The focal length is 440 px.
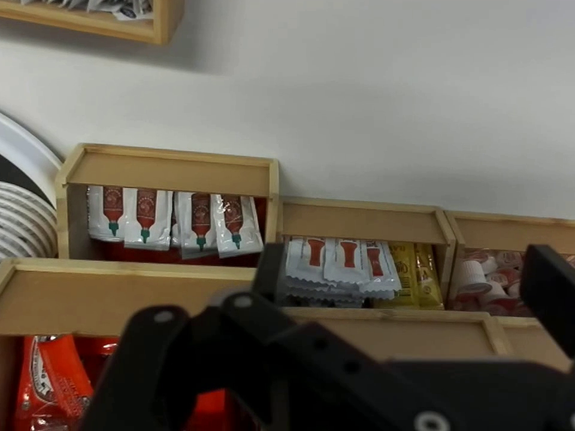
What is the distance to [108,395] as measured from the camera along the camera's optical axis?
0.087 m

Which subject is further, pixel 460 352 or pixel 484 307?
pixel 484 307

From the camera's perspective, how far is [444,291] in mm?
404

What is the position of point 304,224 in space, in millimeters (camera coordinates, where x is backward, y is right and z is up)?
(-393, 16, -8)

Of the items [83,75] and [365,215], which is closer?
[83,75]

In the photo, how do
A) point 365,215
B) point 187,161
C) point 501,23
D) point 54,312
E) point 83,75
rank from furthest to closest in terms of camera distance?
point 365,215 > point 187,161 > point 83,75 > point 501,23 > point 54,312

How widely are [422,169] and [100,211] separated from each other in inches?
11.31

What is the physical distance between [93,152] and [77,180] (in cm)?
3.7

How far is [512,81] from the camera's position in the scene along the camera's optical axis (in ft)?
1.147

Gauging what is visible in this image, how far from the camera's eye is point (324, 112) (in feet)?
1.204

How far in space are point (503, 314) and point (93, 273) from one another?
0.381 metres

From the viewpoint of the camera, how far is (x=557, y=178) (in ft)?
1.352

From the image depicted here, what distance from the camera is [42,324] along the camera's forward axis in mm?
283

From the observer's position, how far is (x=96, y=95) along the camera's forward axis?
0.356 m

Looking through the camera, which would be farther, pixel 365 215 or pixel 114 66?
pixel 365 215

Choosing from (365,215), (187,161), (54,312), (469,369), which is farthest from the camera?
(365,215)

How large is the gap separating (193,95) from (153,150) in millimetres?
62

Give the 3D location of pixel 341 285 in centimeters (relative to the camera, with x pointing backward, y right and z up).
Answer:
(-36.0, 4.4, -5.8)

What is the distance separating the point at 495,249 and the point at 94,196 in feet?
1.184

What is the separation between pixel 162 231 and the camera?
1.277 ft

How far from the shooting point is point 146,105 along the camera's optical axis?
0.362 m

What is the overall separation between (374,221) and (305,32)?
0.175 metres

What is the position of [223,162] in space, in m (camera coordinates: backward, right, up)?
(-0.386, -0.055, 0.046)
